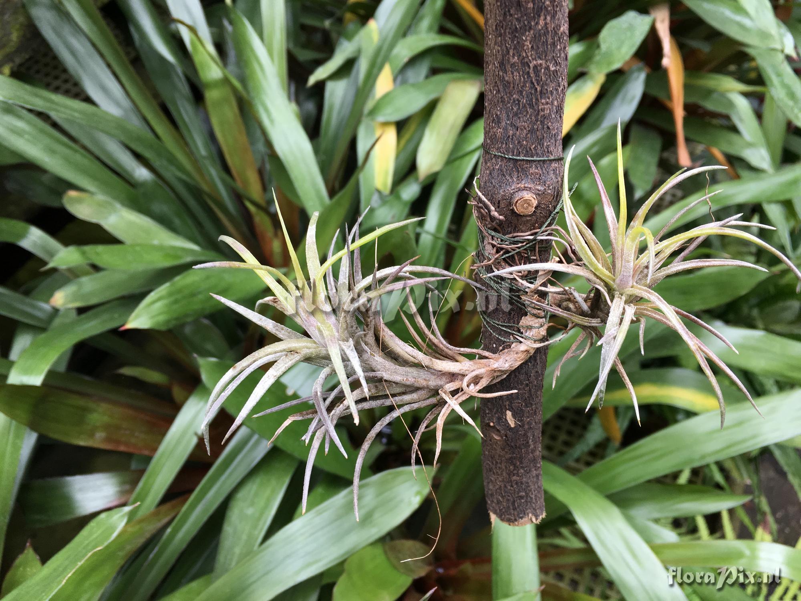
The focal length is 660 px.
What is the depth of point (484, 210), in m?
0.28
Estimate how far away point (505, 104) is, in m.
0.26
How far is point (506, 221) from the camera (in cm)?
27.6
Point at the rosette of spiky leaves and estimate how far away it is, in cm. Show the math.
Pixel: (358, 347)
Edges: (216, 296), (504, 392)
Size in pixels = sqrt((504 - 216)**2 + (392 - 296)**2) = 304 px
Physical size ~ 11.5 cm
Distance from the camera = focal length * physical size / size in pixels = 660 * 11.5 / 304 = 25.0 cm
